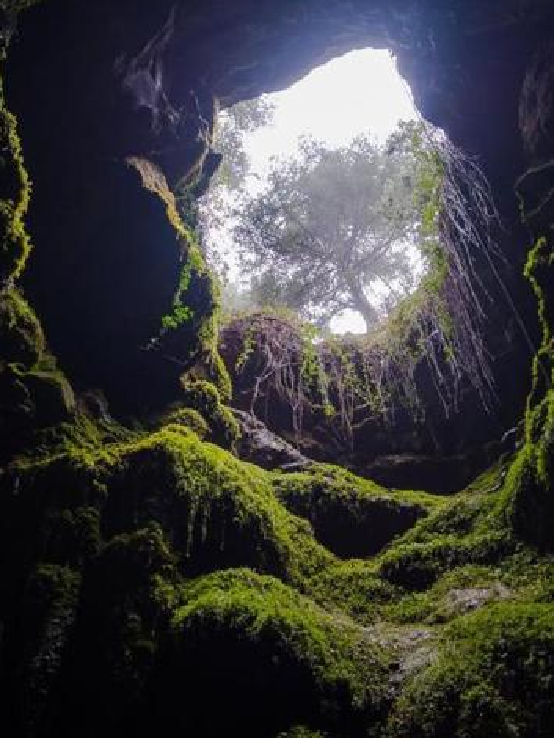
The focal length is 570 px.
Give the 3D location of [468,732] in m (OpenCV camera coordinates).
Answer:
(1.03, 1.96, 2.99)

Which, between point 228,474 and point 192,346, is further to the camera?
point 192,346

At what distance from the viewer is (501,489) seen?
5.38 metres

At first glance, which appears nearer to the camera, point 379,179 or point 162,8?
point 162,8

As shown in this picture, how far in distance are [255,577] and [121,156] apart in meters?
4.53

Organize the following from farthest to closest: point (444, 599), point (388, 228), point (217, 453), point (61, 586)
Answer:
point (388, 228) > point (217, 453) > point (444, 599) > point (61, 586)

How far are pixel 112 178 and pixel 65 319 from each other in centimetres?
155

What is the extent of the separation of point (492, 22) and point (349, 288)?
936 centimetres

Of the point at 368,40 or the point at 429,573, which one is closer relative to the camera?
the point at 429,573

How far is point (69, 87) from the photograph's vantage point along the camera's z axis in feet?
19.0

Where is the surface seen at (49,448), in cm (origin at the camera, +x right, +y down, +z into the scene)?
(-185, 65, 472)

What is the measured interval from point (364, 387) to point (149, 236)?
3.65 metres

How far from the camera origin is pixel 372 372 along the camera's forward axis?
809 centimetres

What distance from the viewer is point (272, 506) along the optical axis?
538 cm

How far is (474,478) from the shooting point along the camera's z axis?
6.83 meters

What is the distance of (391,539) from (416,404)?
2.35m

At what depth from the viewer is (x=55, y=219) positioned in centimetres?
590

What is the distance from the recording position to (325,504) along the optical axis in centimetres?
606

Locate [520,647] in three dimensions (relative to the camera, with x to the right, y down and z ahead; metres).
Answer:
(1.43, 1.64, 3.26)

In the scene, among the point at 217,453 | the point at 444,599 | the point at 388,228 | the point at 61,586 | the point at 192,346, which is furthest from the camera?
the point at 388,228

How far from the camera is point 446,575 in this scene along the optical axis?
4837 mm

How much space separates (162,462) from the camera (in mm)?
4723

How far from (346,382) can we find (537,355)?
3.60m
